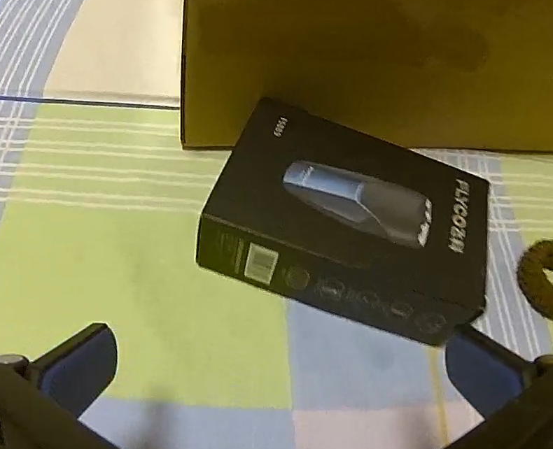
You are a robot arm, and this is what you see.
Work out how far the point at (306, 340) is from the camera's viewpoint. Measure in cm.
I'd say 23.7 cm.
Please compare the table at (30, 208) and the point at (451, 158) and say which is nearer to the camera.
That would be the table at (30, 208).
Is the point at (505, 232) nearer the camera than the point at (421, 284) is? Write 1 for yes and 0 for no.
0
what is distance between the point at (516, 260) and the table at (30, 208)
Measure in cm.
27.0 cm or so.
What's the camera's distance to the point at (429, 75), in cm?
The point at (429, 75) sits about 25.3 cm away.
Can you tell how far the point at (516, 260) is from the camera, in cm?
It's roughly 28.0 cm from the lens.
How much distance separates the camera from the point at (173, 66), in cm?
It's about 31.9 cm away.
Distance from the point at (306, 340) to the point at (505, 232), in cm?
14.3 cm
